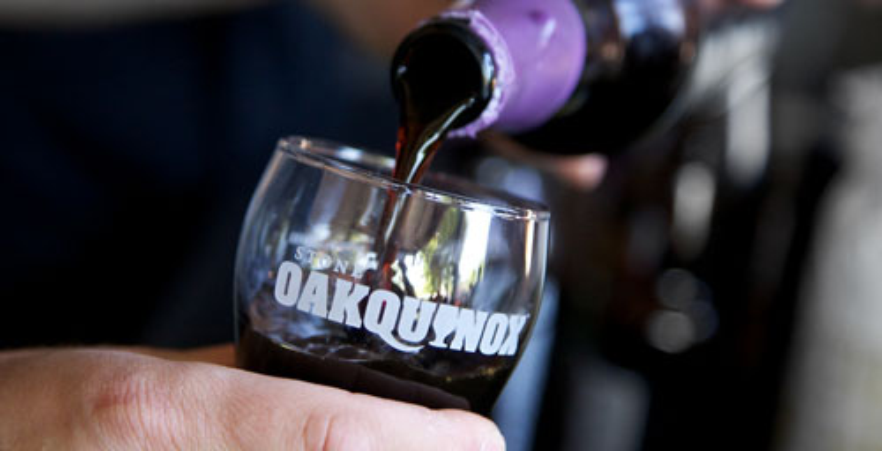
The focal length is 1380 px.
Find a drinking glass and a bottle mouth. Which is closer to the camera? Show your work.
Drinking glass: pixel (387, 279), depth ≈ 27.7 cm
Bottle mouth: pixel (447, 71), depth ≈ 31.1 cm
Compare the depths: 27.7 < 31.1
Closer: drinking glass
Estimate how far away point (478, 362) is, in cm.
28.6
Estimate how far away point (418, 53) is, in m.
0.31
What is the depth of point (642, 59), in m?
0.40
